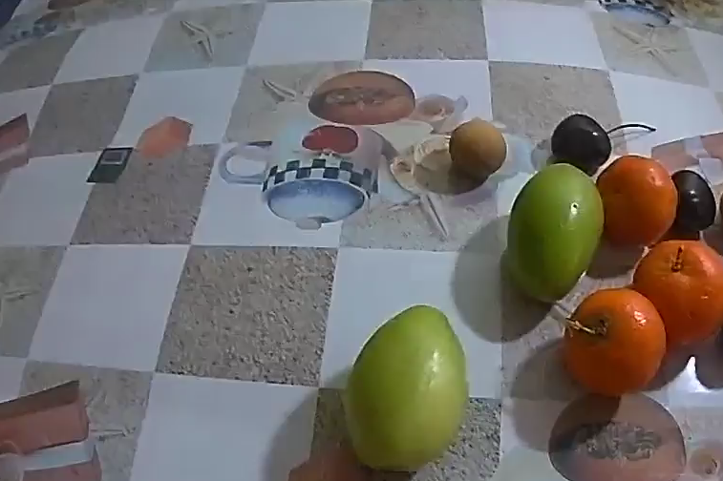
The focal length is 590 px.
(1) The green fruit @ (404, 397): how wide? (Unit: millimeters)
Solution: Maybe 38 millimeters.
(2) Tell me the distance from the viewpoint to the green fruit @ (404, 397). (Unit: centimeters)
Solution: Depth: 17.4 centimeters.
